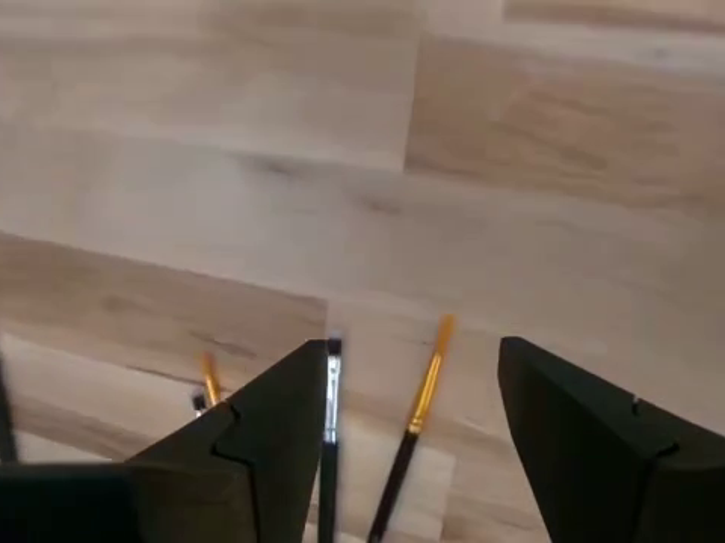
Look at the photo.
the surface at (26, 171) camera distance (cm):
19.0
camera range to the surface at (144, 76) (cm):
16.7
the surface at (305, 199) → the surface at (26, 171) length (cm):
11.5
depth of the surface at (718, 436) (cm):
6.3
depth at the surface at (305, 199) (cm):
16.0
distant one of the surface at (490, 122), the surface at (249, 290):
surface at (249, 290)
